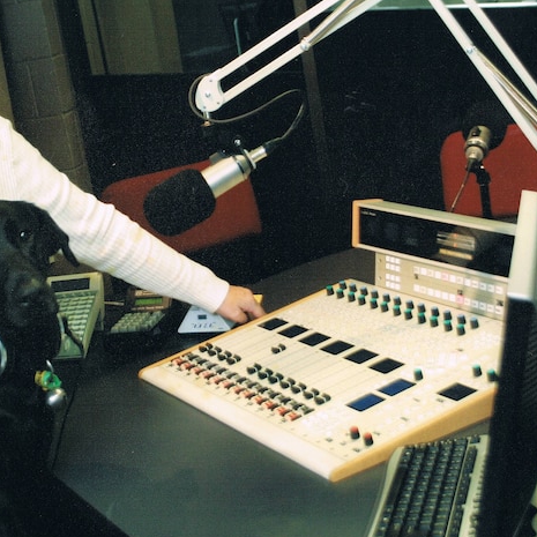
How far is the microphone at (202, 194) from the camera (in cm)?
151.5
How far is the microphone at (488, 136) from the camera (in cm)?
150.4
